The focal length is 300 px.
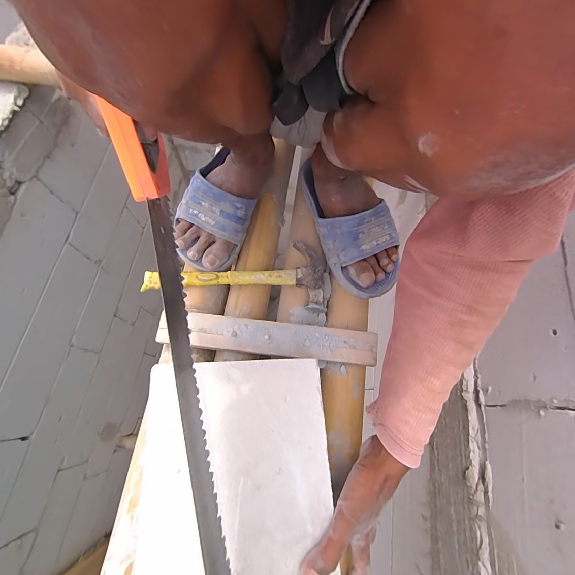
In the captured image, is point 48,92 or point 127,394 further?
point 127,394

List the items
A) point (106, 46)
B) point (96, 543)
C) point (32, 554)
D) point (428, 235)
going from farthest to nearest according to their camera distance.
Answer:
point (96, 543), point (32, 554), point (428, 235), point (106, 46)

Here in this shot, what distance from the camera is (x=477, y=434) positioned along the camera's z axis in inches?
19.74

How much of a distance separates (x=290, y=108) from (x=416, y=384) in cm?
27.4

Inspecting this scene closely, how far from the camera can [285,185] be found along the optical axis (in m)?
0.554

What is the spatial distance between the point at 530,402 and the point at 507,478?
0.122 m

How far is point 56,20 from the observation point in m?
0.108

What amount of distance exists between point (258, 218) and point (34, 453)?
1086 mm

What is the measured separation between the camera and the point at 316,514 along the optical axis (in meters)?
0.305

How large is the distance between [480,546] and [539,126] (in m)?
0.606

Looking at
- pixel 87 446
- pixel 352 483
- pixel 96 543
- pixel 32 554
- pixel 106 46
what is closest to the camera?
pixel 106 46

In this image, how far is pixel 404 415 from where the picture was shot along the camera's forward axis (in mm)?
300

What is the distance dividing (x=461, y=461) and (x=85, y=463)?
54.65 inches

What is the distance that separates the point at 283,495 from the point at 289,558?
5.4 centimetres

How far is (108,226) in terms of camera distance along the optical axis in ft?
3.665

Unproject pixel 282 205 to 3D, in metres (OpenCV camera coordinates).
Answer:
(-0.009, -0.148, 0.534)

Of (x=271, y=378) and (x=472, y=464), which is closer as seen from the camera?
(x=271, y=378)

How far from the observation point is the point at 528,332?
43.8 cm

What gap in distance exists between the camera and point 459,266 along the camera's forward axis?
0.269 metres

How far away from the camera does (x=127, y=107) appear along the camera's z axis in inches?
5.69

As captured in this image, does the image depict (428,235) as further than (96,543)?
No

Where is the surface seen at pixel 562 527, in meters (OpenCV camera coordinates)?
(0.320, 0.279, 0.345)

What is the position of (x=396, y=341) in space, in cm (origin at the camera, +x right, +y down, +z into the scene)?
(12.2, 6.0, 33.1)
